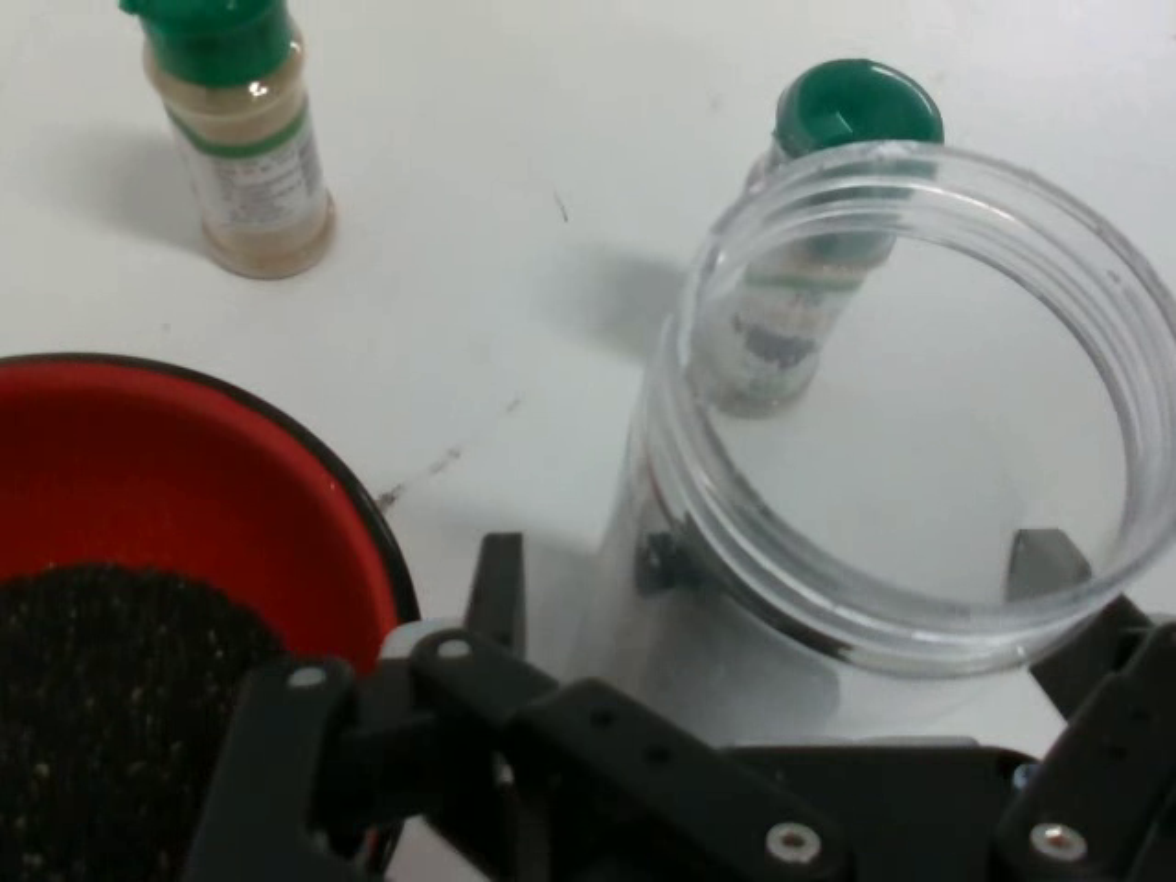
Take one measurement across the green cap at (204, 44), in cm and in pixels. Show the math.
True size ~ 3.1 cm
Opposite edges: (151, 44), (289, 44)
Size in pixels = 289 - 151 = 138 px
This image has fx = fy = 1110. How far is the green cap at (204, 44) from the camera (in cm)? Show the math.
Depth = focal length * true size / size in pixels = 1110 * 3.1 / 138 = 24.9 cm
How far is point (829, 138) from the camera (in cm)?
23.9
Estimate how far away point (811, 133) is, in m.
0.24
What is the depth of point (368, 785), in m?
0.12
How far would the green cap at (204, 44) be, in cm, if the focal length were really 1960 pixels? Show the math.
Depth = focal length * true size / size in pixels = 1960 * 3.1 / 138 = 44.0 cm
